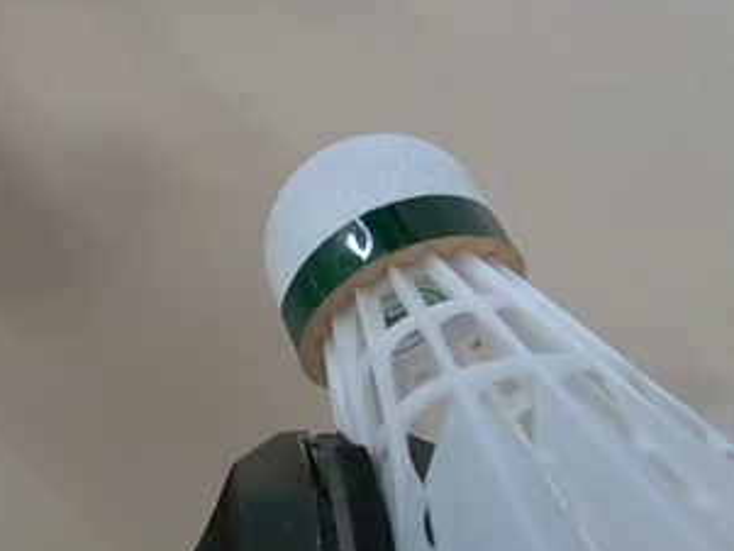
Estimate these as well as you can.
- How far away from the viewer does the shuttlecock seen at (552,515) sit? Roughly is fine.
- 3 in
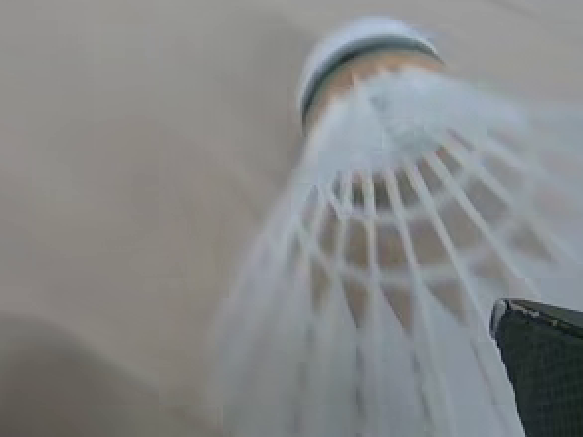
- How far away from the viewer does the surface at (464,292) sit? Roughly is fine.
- 5 in
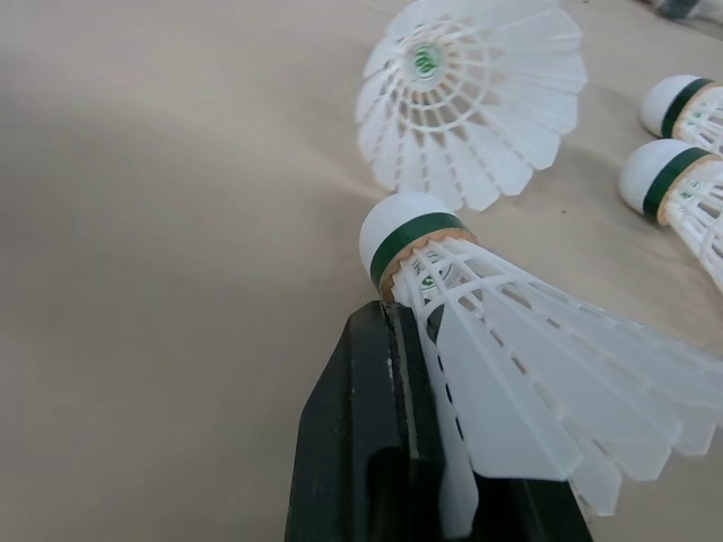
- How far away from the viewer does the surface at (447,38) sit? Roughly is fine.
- 6 in
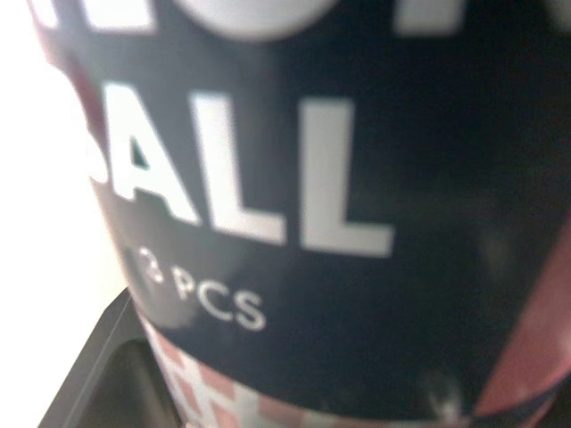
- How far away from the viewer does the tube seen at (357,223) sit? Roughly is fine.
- 2 in
